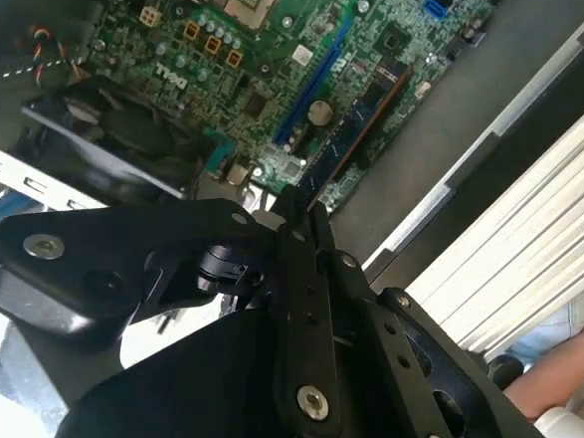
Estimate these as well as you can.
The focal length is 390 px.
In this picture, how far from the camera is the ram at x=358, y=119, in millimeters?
144 millimeters.
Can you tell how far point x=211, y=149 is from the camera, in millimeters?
278 millimeters.
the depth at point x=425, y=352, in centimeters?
10.1 centimeters.
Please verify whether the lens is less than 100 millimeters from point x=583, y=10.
No.
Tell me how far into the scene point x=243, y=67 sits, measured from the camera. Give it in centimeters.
31.4 centimeters.
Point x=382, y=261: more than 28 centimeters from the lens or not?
No.
